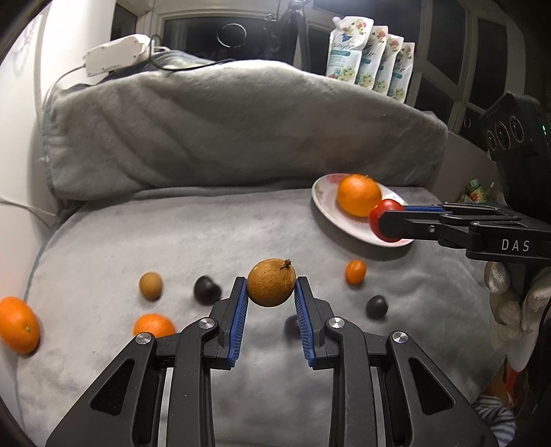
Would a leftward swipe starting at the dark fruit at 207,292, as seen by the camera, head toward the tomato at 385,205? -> no
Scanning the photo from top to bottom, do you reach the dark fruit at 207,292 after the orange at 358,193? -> yes
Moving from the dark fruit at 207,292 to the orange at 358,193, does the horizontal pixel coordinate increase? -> yes
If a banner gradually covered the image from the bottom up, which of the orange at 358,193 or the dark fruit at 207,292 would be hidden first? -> the dark fruit
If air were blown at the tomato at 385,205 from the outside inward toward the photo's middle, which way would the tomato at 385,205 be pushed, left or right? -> left
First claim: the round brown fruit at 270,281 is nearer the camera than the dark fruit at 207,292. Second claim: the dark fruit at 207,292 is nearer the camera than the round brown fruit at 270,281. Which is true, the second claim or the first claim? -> the first claim
